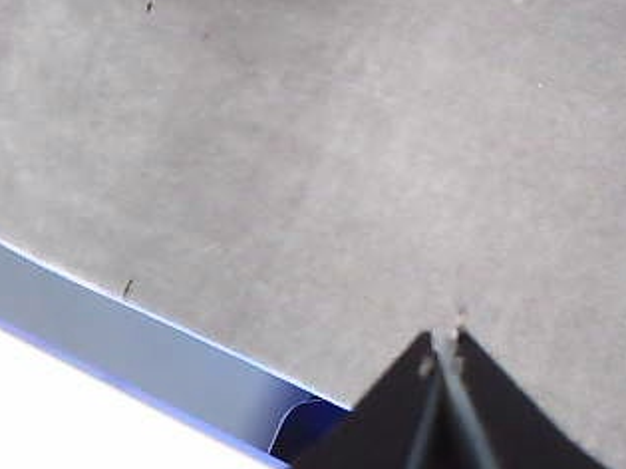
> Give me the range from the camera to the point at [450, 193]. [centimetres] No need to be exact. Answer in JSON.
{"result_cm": 42}
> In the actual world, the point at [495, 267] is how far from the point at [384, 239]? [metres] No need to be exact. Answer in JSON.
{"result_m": 0.06}
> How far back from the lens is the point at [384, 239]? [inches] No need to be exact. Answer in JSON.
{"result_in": 17}
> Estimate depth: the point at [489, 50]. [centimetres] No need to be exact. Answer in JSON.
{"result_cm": 42}
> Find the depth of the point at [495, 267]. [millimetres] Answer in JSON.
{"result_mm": 402}
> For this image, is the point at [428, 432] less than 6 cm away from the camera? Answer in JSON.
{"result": false}
